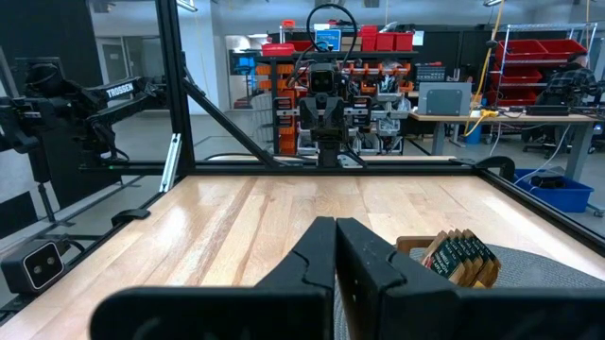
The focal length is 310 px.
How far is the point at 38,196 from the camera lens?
211.8 cm

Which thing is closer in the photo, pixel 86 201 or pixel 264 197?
pixel 264 197

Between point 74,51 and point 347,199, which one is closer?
point 347,199

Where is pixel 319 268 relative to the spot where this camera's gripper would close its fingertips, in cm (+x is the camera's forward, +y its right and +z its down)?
(-4.3, -0.8, 0.2)

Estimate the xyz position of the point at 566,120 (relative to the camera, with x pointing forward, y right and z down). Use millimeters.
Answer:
(1938, 1654, -328)

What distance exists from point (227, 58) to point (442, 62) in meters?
2.666

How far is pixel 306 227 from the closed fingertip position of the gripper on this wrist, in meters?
0.404

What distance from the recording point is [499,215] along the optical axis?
53.4 centimetres

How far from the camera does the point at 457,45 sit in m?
3.507

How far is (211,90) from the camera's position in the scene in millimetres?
4094

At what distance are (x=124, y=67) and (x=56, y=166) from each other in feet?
6.744

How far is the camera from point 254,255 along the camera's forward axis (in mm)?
430

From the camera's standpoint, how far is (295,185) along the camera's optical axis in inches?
26.78

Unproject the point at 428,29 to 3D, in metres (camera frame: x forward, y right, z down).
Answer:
(3.491, 1.402, -1.620)

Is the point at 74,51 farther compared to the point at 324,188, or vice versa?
the point at 74,51

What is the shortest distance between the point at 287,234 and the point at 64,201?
2.575m

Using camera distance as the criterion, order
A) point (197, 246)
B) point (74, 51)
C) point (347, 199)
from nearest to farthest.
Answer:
point (197, 246) < point (347, 199) < point (74, 51)

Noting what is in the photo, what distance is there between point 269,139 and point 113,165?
230.9 cm

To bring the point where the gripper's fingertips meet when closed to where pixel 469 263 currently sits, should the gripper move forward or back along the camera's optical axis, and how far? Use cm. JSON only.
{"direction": "forward", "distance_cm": 17.0}

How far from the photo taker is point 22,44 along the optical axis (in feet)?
6.500

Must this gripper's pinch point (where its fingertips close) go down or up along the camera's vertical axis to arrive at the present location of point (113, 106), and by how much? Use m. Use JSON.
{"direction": "up", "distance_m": 0.198}

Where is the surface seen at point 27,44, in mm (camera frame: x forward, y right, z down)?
(2017, -1824, -838)

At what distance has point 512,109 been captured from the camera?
2.189 m

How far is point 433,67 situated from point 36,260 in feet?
12.122

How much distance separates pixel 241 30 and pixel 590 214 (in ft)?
13.023

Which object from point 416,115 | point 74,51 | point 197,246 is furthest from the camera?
point 74,51

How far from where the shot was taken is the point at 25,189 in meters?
2.032
